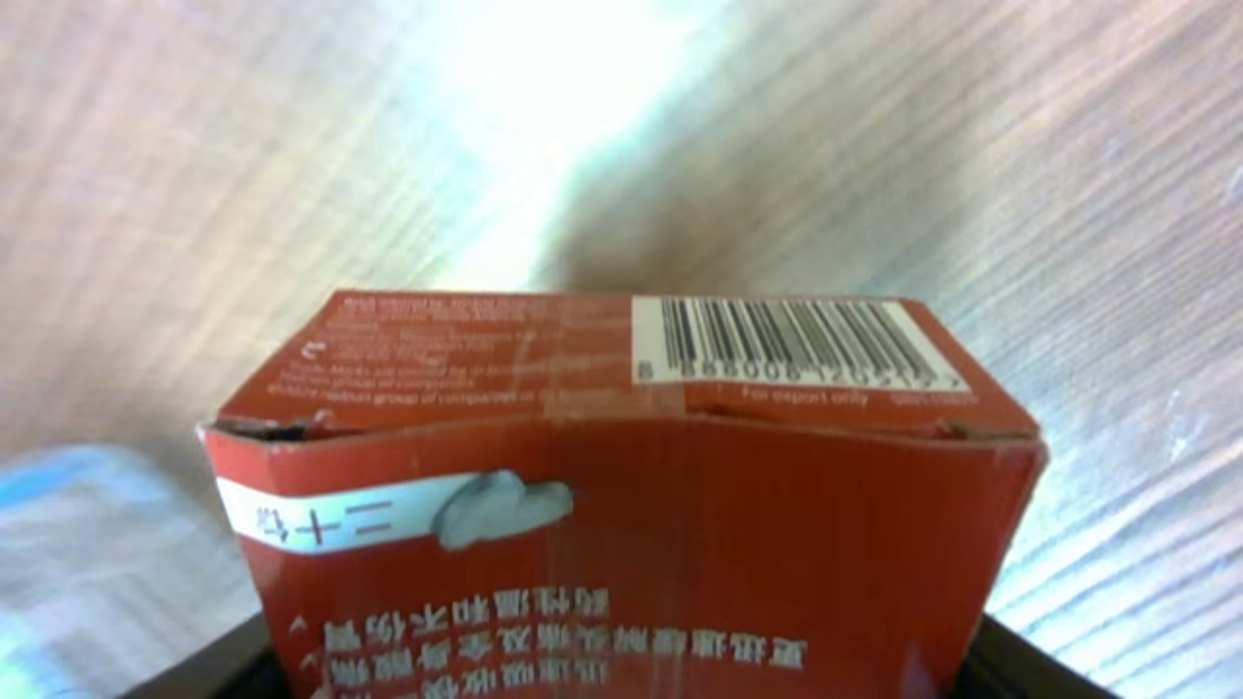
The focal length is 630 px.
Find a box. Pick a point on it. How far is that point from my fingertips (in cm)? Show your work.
Where the fingertips would meet: pixel (614, 578), depth ≈ 9.5 cm
Box: pixel (579, 496), depth ≈ 5.5 cm
Forward = object depth - fingertip depth = 5.5 - 9.5 = -4.0 cm
Right of the fingertips ≈ -0.3 cm
Down from the fingertips ≈ -2.2 cm
Straight-line distance = sqrt(forward^2 + right^2 + down^2) = sqrt((-4.0)^2 + (-0.3)^2 + (-2.2)^2) = 4.6 cm
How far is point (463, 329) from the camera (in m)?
0.07
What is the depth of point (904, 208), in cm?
15.5
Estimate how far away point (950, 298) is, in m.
0.16
